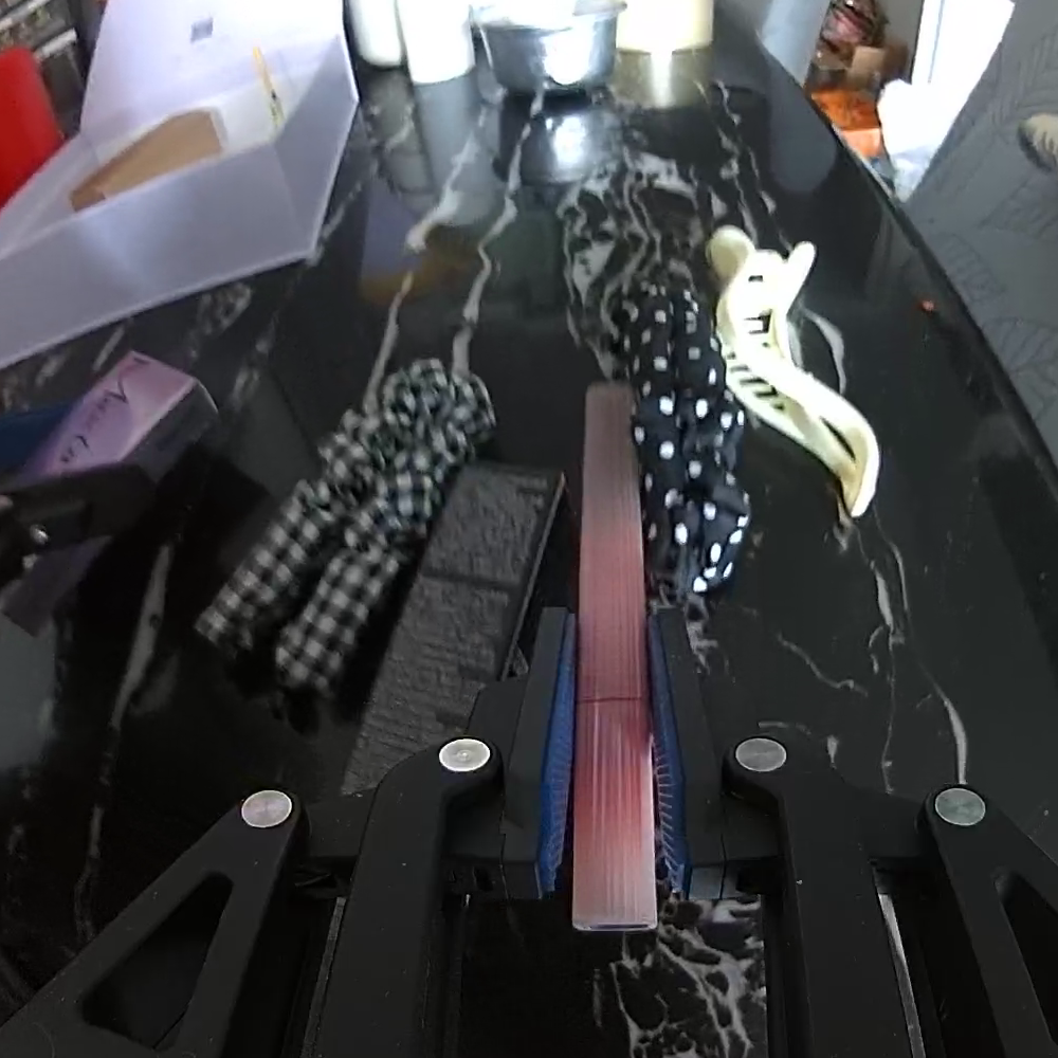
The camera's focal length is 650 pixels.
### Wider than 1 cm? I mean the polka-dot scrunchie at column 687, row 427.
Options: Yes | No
Yes

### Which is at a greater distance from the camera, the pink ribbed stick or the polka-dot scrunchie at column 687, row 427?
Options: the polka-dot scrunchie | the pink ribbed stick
the polka-dot scrunchie

